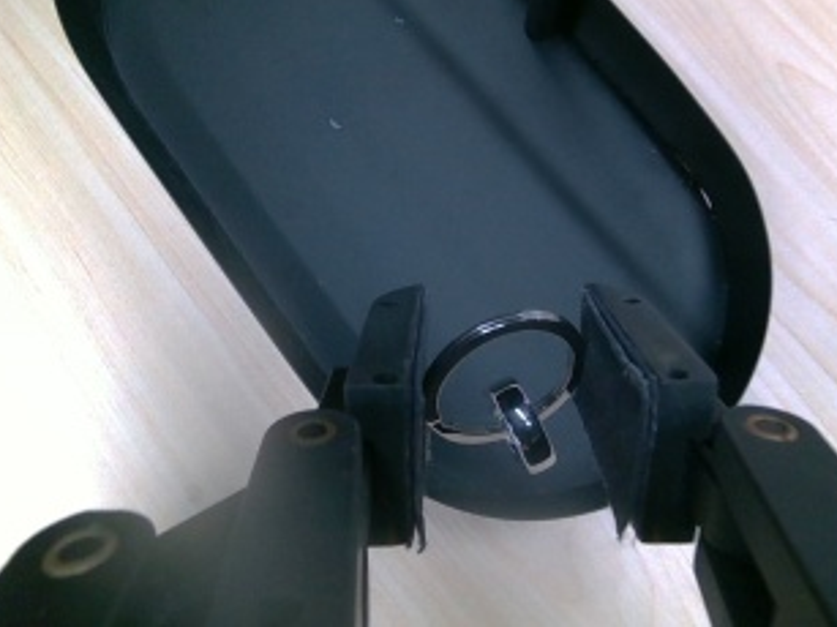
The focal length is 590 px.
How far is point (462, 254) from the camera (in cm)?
21.7
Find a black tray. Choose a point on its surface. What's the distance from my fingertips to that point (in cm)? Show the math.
Where the fingertips would meet: at (498, 345), depth ≈ 11.2 cm
Black tray: at (391, 145), depth ≈ 22.2 cm
Ahead = object depth − fingertip depth = 22.2 − 11.2 = 11.0 cm
Right of the fingertips ≈ -3.1 cm
Down from the fingertips ≈ -6.7 cm
Straight-line distance = √(ahead² + right² + down²) = √(11.0² + (-3.1)² + (-6.7)²) = 13.2 cm
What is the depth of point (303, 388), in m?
0.211
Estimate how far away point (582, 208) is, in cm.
21.8
